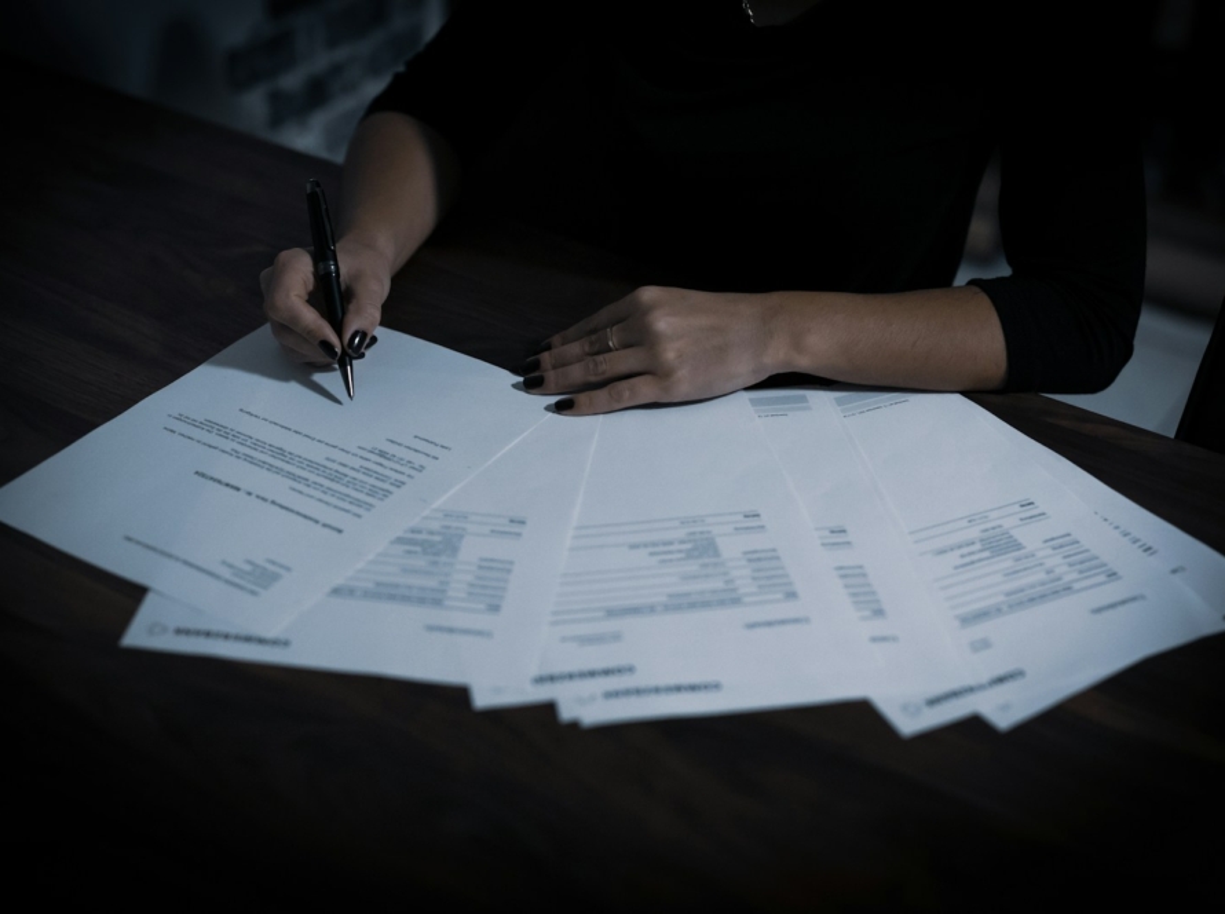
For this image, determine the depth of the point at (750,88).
Estimated at 67.5cm.

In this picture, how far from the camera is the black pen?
About 58.6cm from the camera.

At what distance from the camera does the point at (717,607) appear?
The point at (717,607) sits about 49.0cm away.

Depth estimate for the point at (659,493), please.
Close to 53.1cm.

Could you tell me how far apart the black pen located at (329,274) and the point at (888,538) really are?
They're about 24.4cm apart.

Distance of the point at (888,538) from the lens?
Estimated at 51.9cm.

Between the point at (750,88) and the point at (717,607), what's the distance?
They're about 28.9cm apart.

